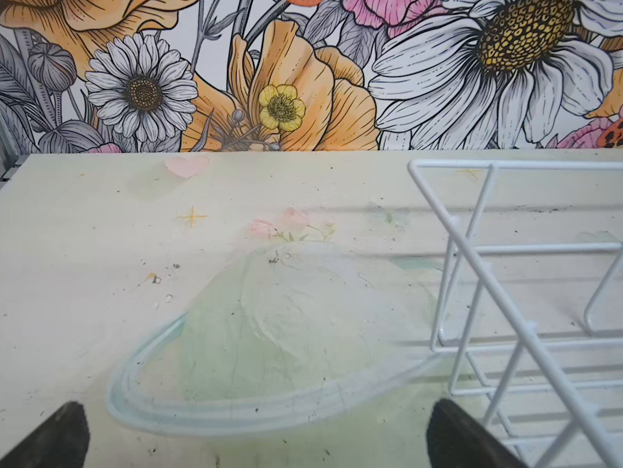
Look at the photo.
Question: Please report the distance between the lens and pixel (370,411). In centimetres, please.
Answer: Somewhere near 21.8 centimetres.

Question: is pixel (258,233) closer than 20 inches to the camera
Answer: yep

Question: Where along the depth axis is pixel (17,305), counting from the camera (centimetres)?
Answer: 22.8 centimetres.

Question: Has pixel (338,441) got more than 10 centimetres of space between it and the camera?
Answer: yep

